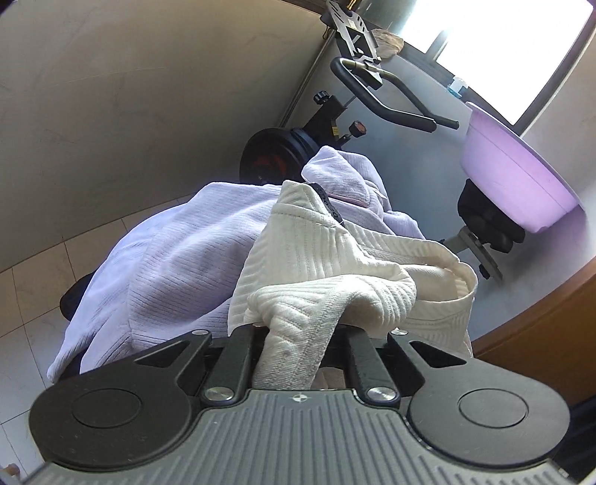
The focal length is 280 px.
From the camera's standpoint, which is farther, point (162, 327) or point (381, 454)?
point (162, 327)

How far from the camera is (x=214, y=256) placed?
21.2cm

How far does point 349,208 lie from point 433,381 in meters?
0.204

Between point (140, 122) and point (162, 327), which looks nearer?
point (162, 327)

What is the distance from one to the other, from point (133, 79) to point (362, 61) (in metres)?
0.733

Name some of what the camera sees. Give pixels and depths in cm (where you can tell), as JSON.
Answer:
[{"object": "lavender garment", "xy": [167, 269], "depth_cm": 20.7}, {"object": "purple basin", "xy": [513, 175], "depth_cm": 50.7}, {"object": "exercise bike", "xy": [372, 89]}, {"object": "cream ribbed garment", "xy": [335, 261], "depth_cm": 12.6}]

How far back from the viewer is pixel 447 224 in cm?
105.9

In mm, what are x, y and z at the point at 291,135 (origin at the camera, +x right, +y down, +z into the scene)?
(-34, -425, 1016)

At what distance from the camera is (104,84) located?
1.944 feet

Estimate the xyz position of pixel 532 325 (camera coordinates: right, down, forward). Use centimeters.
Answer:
(49.2, 16.7, 42.0)

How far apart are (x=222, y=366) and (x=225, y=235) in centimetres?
16.1

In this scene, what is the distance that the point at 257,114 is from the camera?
3.928ft

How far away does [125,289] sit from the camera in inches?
9.79

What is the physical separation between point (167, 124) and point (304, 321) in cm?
107.4

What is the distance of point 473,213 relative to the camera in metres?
0.697

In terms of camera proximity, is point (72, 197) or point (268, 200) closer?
point (268, 200)

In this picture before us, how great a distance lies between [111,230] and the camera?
103.5cm

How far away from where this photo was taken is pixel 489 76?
81.9 cm
